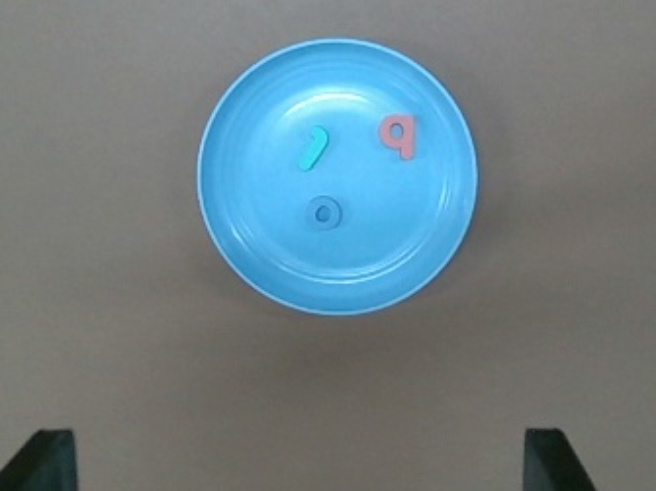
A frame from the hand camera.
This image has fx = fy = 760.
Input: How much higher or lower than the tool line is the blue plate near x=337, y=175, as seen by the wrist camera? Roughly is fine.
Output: up 17 millimetres
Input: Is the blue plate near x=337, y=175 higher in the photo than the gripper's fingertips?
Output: yes
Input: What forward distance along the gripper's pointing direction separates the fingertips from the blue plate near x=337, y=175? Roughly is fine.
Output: 390 millimetres
